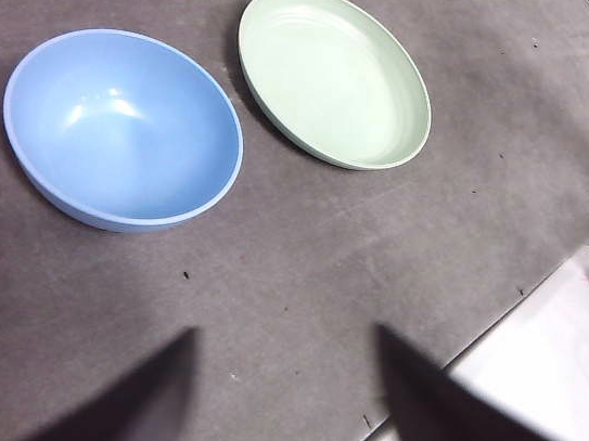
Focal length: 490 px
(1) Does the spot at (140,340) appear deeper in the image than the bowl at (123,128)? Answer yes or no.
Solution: No.
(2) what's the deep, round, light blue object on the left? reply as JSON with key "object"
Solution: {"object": "bowl"}
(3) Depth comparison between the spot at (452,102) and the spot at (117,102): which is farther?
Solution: The spot at (452,102).
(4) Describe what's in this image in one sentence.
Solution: A light blue bowl and a pale green shallow dish sit on a worn grey-brown surface, with the dark, blurry gripper fingers showing at the bottom edge.
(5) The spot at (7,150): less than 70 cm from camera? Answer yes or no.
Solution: Yes.
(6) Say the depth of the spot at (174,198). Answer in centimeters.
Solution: Approximately 32.1 cm.
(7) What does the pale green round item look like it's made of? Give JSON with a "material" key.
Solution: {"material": "plastic"}
